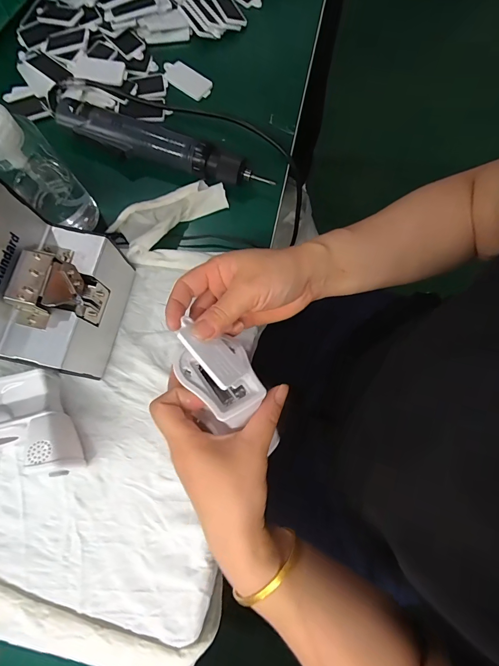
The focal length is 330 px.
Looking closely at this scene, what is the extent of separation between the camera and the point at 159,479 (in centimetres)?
32.1

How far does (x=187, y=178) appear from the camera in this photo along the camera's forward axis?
381mm

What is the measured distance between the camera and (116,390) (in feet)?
1.121

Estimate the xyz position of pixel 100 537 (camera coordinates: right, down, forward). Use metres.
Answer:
(-0.140, 0.192, 0.310)

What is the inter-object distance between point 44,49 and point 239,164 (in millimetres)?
324

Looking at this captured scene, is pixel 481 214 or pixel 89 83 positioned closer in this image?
pixel 481 214

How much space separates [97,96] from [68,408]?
1.268 ft

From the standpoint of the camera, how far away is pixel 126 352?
35.0 cm

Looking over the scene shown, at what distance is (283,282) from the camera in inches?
10.87

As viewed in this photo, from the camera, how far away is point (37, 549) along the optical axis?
12.17 inches

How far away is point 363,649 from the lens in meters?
0.238

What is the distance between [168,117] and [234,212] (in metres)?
0.157

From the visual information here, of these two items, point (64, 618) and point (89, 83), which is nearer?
point (64, 618)

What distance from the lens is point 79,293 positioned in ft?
0.950

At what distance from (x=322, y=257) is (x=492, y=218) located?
150 millimetres

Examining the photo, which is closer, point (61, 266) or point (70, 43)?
point (61, 266)

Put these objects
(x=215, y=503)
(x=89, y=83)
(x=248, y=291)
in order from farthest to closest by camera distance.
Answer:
(x=89, y=83) → (x=248, y=291) → (x=215, y=503)

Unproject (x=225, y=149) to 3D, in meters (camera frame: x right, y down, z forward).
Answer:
(-0.030, -0.232, 0.416)

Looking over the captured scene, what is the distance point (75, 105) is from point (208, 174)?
6.72 inches

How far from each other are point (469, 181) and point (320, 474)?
1.155 feet

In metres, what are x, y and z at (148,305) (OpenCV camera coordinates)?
(-0.112, -0.031, 0.364)

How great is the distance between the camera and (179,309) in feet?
0.922

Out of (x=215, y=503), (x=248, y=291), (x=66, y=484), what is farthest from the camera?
(x=66, y=484)
